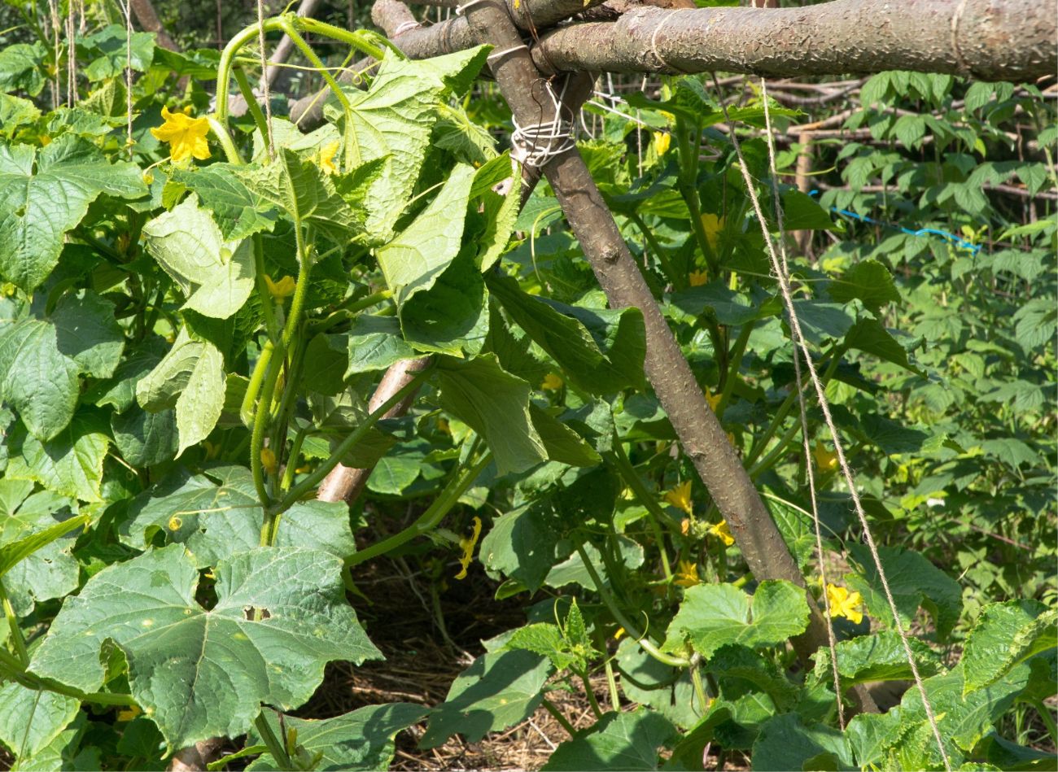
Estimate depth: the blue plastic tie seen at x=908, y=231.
approximately 11.0 ft
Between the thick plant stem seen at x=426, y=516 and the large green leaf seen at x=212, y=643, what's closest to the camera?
the large green leaf
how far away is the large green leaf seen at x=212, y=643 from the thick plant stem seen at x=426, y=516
approximately 1.0 ft
